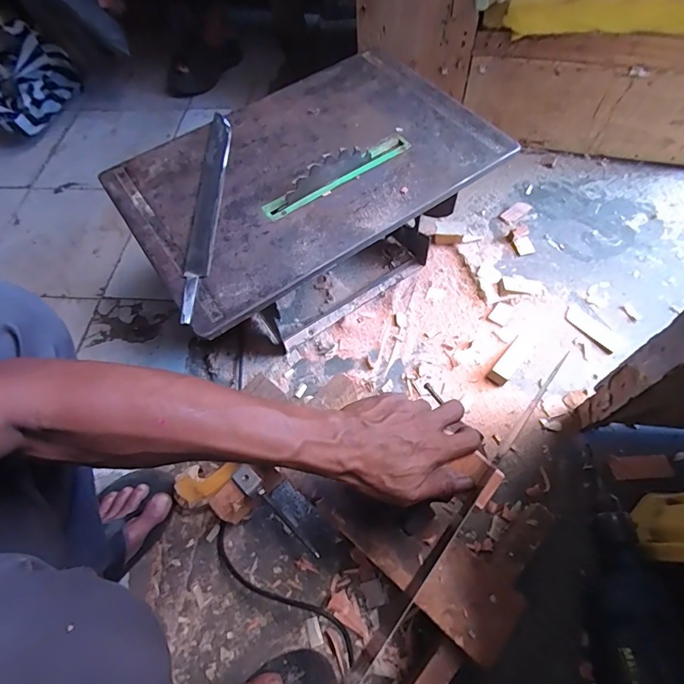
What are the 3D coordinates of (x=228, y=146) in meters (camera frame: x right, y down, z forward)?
(-0.165, -0.284, 0.604)

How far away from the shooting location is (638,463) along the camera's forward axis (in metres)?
0.576

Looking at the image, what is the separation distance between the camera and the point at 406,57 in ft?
2.758

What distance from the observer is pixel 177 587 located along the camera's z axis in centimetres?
55.9

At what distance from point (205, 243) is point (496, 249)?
53.6 cm

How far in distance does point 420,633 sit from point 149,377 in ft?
1.471

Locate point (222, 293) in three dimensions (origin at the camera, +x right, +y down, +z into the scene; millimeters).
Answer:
(-140, -57, 487)

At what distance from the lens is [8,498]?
33.5 centimetres

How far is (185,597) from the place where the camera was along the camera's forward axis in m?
0.553

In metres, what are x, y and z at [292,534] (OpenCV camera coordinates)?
(-0.070, 0.267, 0.580)

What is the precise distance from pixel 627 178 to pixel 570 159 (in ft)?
0.386

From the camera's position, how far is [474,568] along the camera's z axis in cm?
44.8

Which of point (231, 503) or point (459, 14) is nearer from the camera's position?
point (231, 503)

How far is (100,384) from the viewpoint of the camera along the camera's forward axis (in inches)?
11.63

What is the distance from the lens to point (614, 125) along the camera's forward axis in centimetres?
83.7

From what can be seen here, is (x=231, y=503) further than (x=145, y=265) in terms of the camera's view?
No

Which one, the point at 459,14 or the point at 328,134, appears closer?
the point at 328,134

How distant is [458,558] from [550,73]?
2.813 feet

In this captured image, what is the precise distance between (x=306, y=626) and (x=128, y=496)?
29.6 centimetres

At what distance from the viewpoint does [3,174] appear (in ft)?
3.152

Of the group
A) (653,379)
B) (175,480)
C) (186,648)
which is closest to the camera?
(653,379)

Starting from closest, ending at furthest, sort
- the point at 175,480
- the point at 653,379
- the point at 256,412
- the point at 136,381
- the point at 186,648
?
the point at 136,381 → the point at 256,412 → the point at 653,379 → the point at 186,648 → the point at 175,480

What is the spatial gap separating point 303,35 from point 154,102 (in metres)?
0.544
